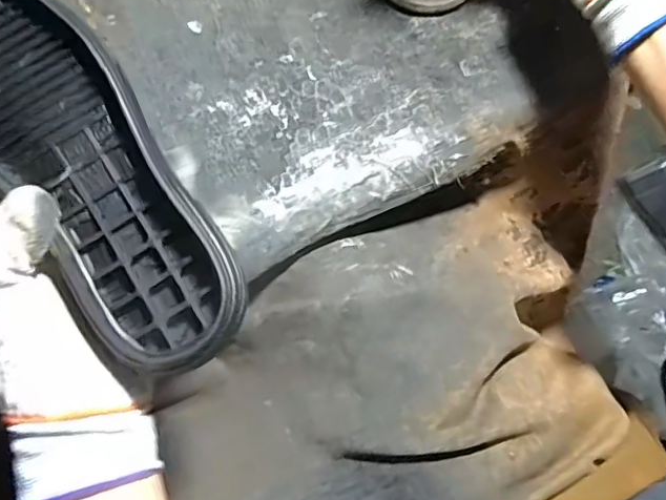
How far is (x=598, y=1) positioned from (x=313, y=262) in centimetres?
28.5

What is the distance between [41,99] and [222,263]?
0.460 ft

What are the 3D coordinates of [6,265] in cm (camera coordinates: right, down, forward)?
(-15.9, 0.7, 29.2)

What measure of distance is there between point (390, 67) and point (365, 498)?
35.7cm

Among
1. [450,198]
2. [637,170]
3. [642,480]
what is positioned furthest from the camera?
[450,198]

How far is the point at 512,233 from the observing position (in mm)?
592

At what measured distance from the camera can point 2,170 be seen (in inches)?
12.75

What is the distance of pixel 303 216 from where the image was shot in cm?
47.3

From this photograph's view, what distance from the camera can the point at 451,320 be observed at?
473 mm

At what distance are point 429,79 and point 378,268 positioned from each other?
168 mm

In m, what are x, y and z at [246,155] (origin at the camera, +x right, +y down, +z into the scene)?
(-0.071, -0.078, 0.486)

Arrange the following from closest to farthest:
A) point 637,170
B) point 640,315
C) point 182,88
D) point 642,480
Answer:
point 637,170 < point 642,480 < point 182,88 < point 640,315

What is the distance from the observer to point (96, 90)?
0.33m

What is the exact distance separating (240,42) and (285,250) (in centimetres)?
19.5

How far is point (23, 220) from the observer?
11.39 inches

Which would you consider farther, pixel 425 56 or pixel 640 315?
pixel 640 315

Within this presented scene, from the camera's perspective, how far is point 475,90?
495mm

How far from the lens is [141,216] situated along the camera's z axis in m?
0.32

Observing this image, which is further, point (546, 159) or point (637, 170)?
point (546, 159)

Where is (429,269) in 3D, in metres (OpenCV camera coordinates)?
(0.085, 0.016, 0.524)

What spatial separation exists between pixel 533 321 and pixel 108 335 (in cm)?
50.4

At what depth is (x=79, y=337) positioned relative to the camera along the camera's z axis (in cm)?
31.5

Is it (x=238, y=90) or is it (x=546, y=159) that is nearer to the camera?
(x=238, y=90)
